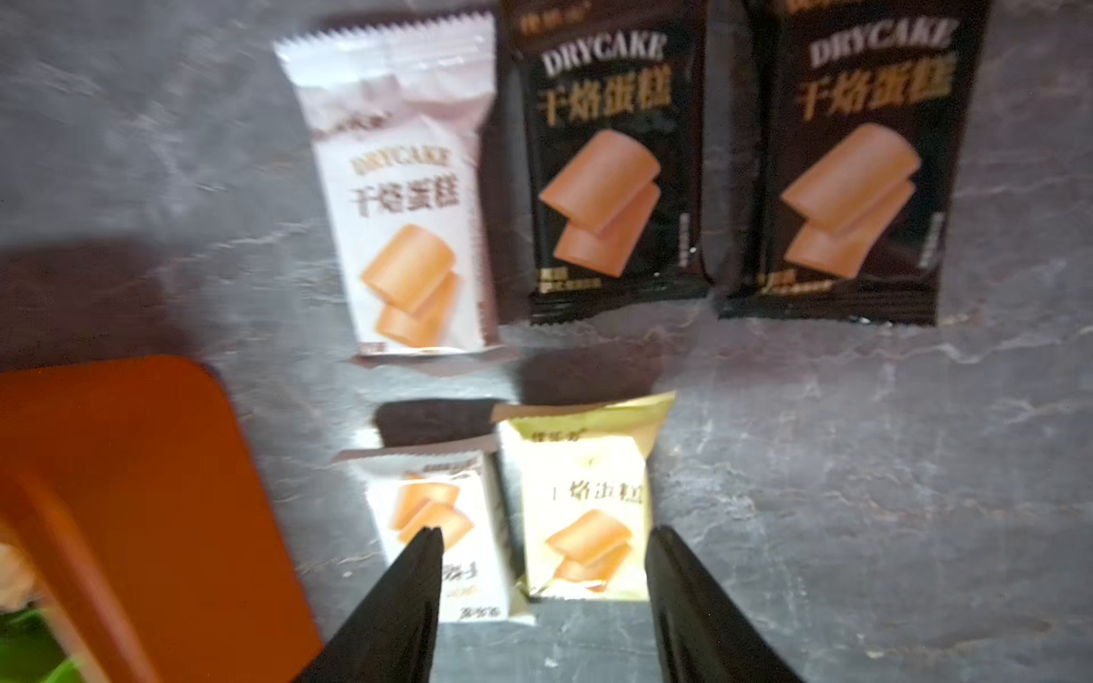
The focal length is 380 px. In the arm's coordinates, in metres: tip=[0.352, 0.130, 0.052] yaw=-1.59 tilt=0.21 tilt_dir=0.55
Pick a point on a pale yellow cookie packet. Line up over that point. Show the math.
Pale yellow cookie packet: pixel (583, 502)
Where the gripper would land: (552, 476)
Error right in the picture ≈ 0.009 m
Error up in the picture ≈ -0.009 m
Picture right, in the arm's axes = (cos(yaw), sin(yaw)) = (cos(-1.59), sin(-1.59)) = (-0.019, -1.000)
Picture up, in the arm's axes = (-sin(yaw), cos(yaw)) = (1.000, -0.019)
Move = error right × picture right + error up × picture up = 0.009 × (-0.019, -1.000) + (-0.009) × (1.000, -0.019) = (-0.009, -0.009) m
Goal = tip + move = (0.352, 0.130) + (-0.009, -0.009) = (0.343, 0.121) m
Distance to move = √((-0.009)² + (-0.009)²) = 0.013 m
Already lined up (within 0.02 m)? 0.013 < 0.02, so yes
